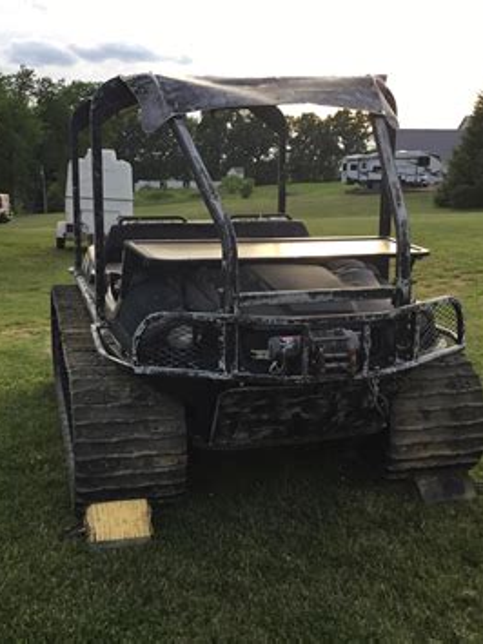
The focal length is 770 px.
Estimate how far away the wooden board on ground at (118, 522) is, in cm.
365.1
